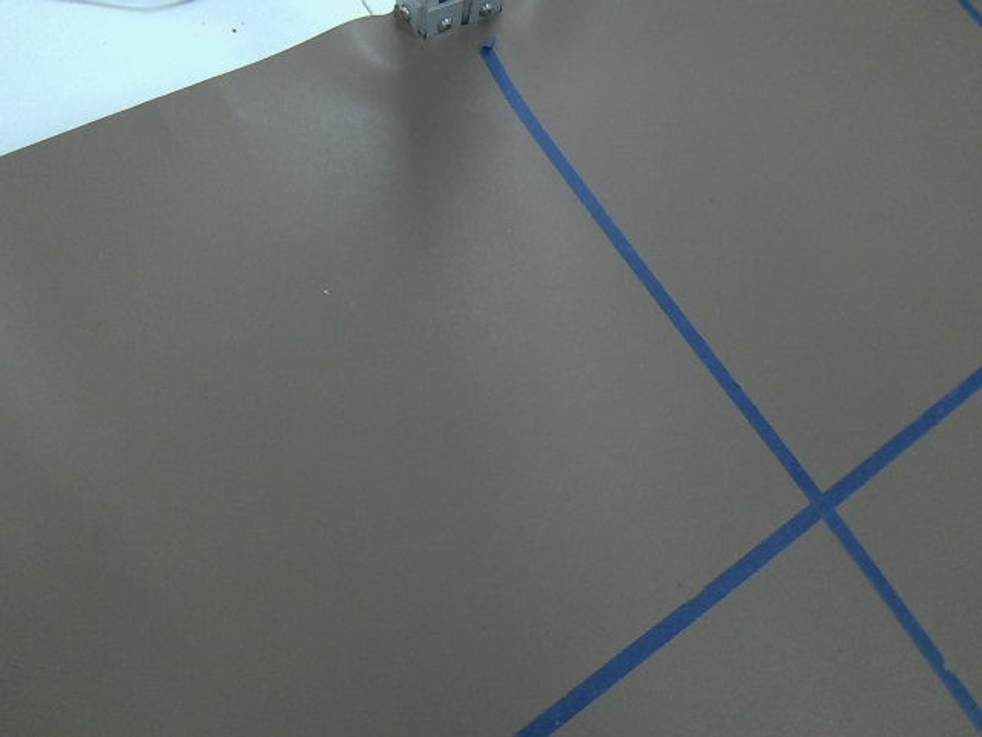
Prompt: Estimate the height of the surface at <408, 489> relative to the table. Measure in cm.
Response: 0.0 centimetres.

